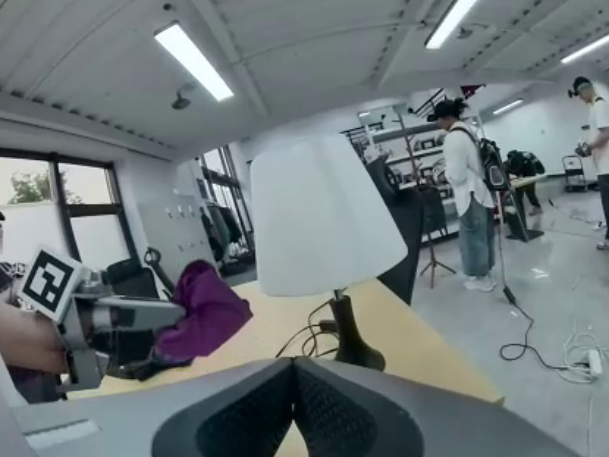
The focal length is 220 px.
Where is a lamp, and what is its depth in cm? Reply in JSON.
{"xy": [325, 227], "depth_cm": 22.0}
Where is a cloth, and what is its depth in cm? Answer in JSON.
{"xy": [217, 313], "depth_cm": 24.6}
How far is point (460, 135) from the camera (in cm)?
128.4
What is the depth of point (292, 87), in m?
2.888
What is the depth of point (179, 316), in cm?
22.7
